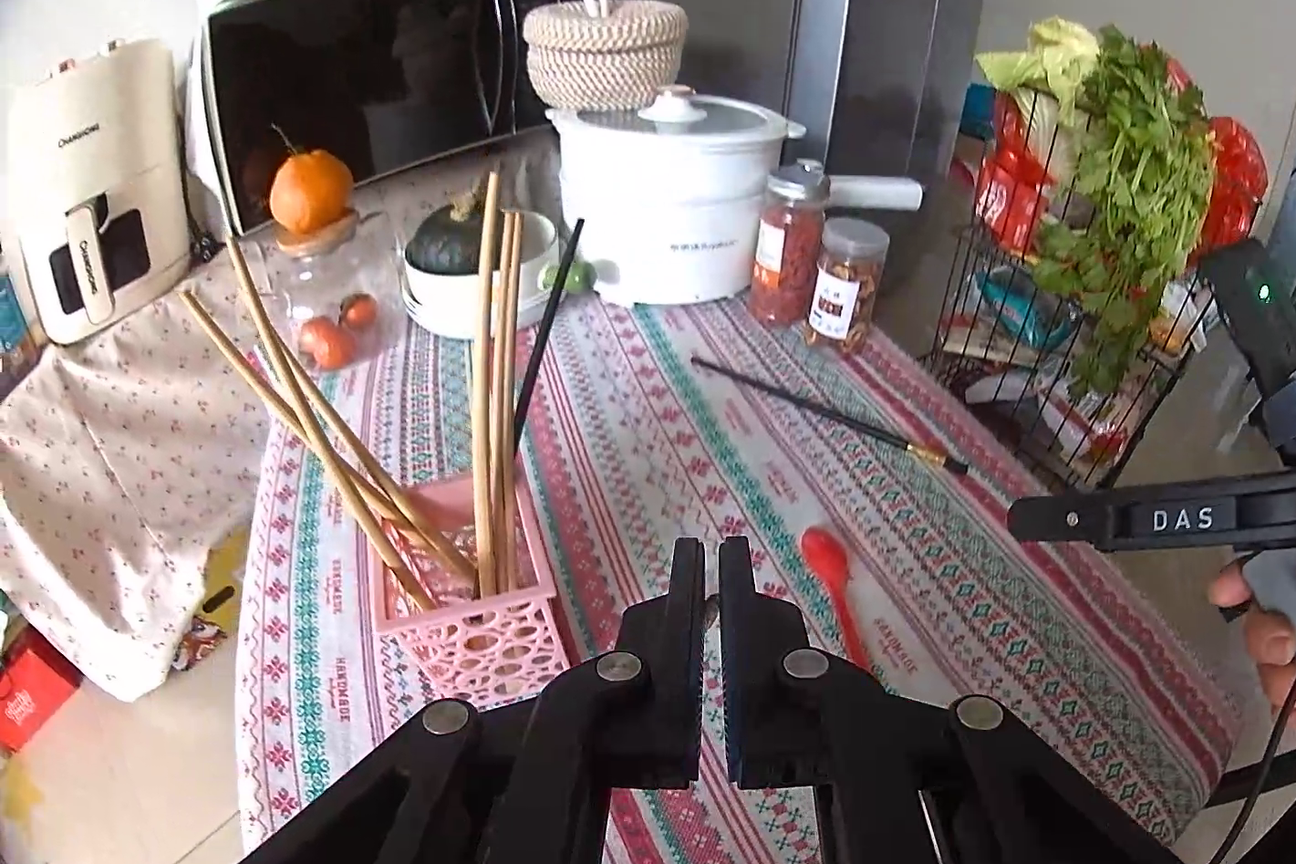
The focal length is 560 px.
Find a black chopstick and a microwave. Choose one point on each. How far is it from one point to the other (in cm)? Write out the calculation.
Black chopstick: pixel (803, 402), depth: about 46.1 cm
Microwave: pixel (388, 65), depth: about 45.4 cm
Offset across the image: about 57.4 cm
Depth offset = 46.1 - 45.4 = 0.7 cm
Distance = sqrt(offset across the image^2 + depth offset^2) = sqrt(57.4^2 + 0.7^2) = 57.4 cm
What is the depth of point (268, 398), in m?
0.168
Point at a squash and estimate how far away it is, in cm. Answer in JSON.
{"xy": [311, 189], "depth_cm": 36.2}
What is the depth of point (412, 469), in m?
0.369
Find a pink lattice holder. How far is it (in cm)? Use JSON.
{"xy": [493, 650], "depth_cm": 22.3}
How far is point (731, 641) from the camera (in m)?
0.089
